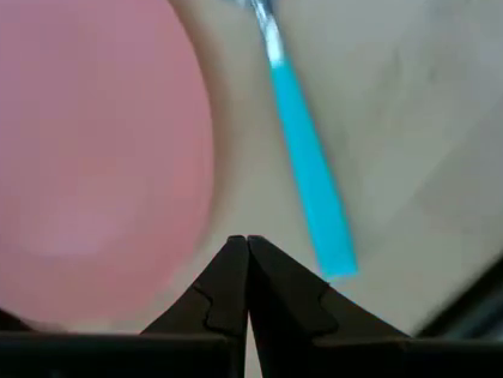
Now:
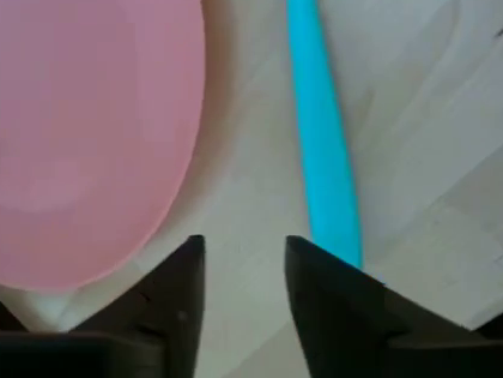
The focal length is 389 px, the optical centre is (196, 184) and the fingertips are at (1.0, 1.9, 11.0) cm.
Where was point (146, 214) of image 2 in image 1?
[175, 246]
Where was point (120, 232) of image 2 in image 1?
[152, 263]
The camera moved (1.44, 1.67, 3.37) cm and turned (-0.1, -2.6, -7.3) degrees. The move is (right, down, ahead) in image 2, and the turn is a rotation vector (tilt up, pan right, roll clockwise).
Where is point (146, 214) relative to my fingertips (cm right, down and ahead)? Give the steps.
In image 1: (175, 246)
Lens distortion: small
Without the rotation = (175, 246) rotated by (0.1, 2.6, 7.3) degrees = (185, 243)
Parallax in x = 185 - 146 = 39 px
Pixels from centre = 185 - 196 = -11 px
Depth = (focal length · move right - pixels from centre · move ahead) / parallax = (389 · 1.44 - (-11) · 3.37) / 39 = (560.16 - (-37.07)) / 39 = 597.23 / 39 = 15.3 cm
Right of the camera = (x - centre x) · depth / focal length = (146 - 196) · 15.3 / 389 = -2.0 cm
Down from the camera = (y - centre y) · depth / focal length = (214 - 184) · 15.3 / 389 = 1.2 cm
From the fingertips = (right, down, depth) - fingertips = (-2.0, 1.2, 15.3) - (1.0, 1.9, 11.0) = (-3.0, -0.7, 4.3) cm
Is that point where the fingertips would close? no
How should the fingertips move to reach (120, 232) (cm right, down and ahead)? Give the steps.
In image 1: (152, 263)
Lens distortion: small
Without the rotation = (152, 263) rotated by (0.1, 2.6, 7.3) degrees = (160, 257)
Parallax in x = 160 - 120 = 40 px
Pixels from centre = 160 - 196 = -36 px
Depth = (focal length · move right - pixels from centre · move ahead) / parallax = (389 · 1.44 - (-36) · 3.37) / 40 = (560.16 - (-121.32)) / 40 = 681.48 / 40 = 17.0 cm
Right of the camera = (x - centre x) · depth / focal length = (120 - 196) · 17.0 / 389 = -3.3 cm
Down from the camera = (y - centre y) · depth / focal length = (232 - 184) · 17.0 / 389 = 2.1 cm
From the fingertips = (right, down, depth) - fingertips = (-3.3, 2.1, 17.0) - (1.0, 1.9, 11.0) = (-4.3, 0.2, 6.0) cm
Is that point where the fingertips would close? no
